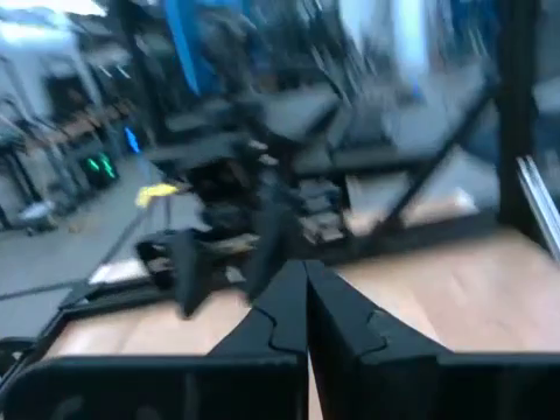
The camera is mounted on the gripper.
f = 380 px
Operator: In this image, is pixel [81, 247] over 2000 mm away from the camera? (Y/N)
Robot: Y
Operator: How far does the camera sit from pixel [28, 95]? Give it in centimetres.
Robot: It's about 438 cm away.
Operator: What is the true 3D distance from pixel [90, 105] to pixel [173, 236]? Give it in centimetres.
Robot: The distance is about 536 cm.
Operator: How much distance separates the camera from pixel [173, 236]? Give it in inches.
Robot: Estimated at 12 in.
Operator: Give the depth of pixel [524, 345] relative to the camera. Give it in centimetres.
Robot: The depth is 38 cm.
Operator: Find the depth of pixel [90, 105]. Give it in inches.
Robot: Estimated at 192 in.
